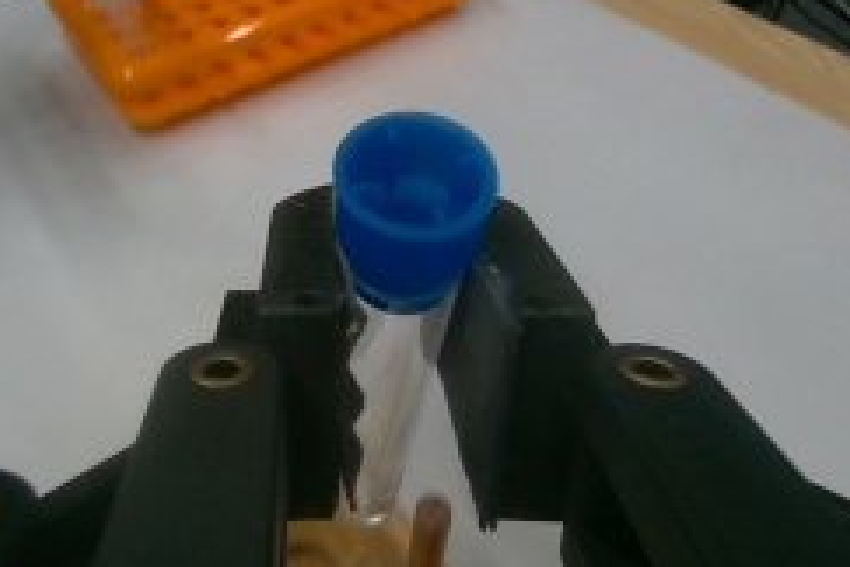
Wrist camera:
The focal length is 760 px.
### What's the actual width across the blue cap @ <414, 162>? Use centimeters.
1.5

### Depth of the blue cap @ <414, 162> from the viewer? Use centimeters.
8.1

### How much length does the blue cap @ <414, 162> have? Use centimeters.
2.1

